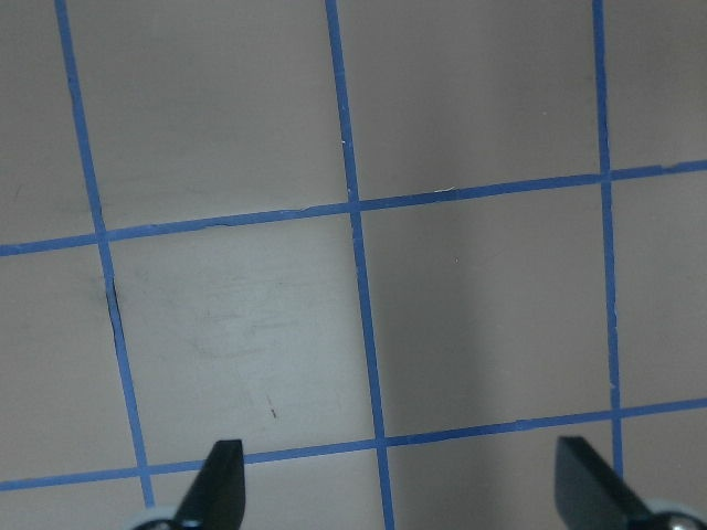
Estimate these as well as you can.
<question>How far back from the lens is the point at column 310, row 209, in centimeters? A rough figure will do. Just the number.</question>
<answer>48</answer>
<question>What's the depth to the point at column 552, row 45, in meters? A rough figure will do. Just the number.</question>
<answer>0.47</answer>
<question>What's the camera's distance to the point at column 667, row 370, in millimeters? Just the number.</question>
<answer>511</answer>
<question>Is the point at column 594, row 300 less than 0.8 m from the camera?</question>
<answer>Yes</answer>
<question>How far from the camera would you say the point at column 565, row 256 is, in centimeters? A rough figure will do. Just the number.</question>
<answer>49</answer>
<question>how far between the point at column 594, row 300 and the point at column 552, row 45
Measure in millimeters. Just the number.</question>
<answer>244</answer>
